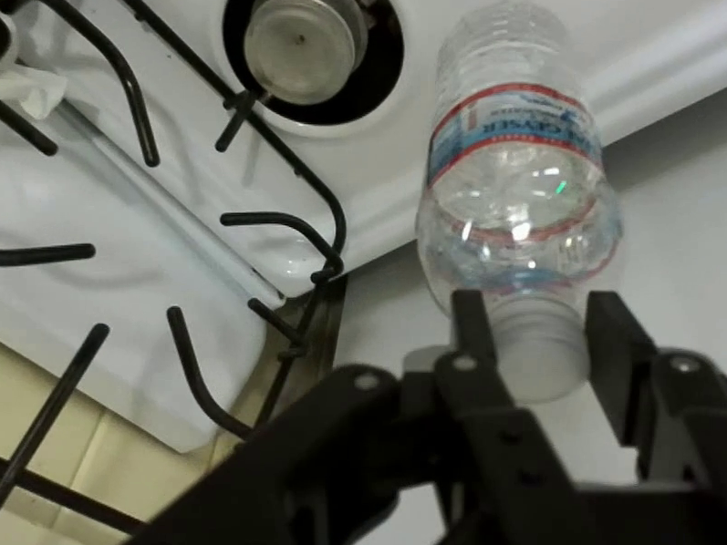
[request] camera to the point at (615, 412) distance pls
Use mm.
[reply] It's 142 mm away.
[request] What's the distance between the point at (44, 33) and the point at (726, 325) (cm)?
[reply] approx 39.4 cm
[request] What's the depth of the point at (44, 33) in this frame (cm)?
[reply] The camera is 37.4 cm from the point at (44, 33).
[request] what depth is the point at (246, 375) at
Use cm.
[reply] About 46.0 cm from the camera.
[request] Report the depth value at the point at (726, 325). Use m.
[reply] I'd estimate 0.333 m.
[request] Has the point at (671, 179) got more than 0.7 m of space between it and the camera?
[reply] no
